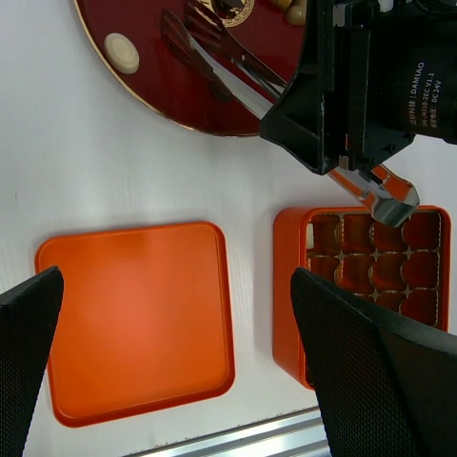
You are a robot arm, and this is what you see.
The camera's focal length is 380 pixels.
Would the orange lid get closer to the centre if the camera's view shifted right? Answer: No
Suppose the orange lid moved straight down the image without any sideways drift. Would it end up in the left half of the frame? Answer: Yes
